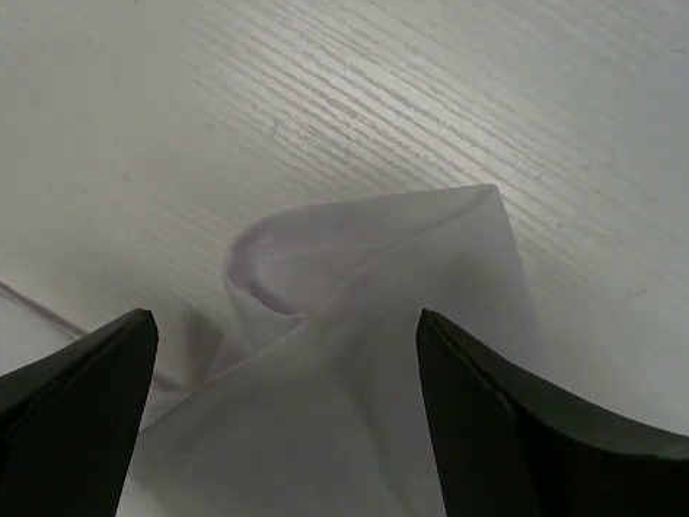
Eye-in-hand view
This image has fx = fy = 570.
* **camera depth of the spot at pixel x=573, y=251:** 163 mm
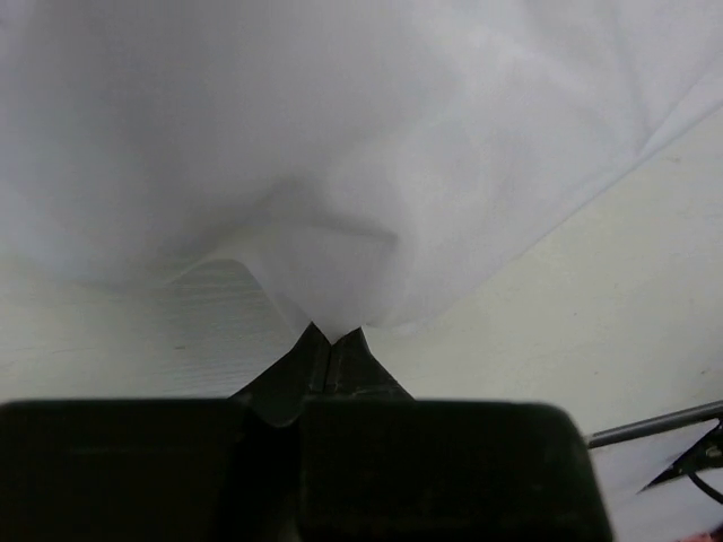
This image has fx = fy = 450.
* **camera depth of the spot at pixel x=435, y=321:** 182 mm
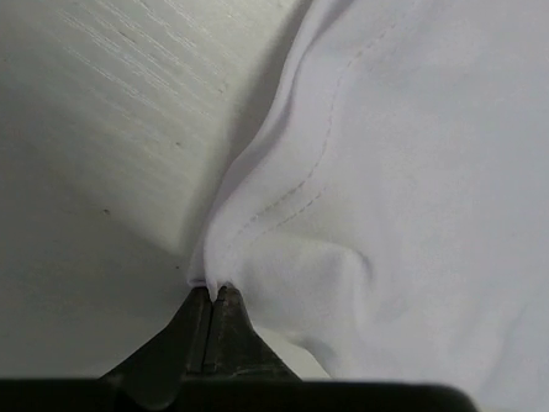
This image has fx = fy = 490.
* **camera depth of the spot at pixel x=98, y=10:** 95 mm
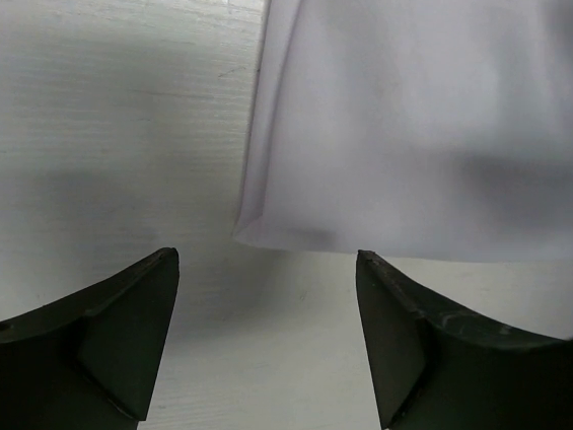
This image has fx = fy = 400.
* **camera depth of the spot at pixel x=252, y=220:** 181 mm
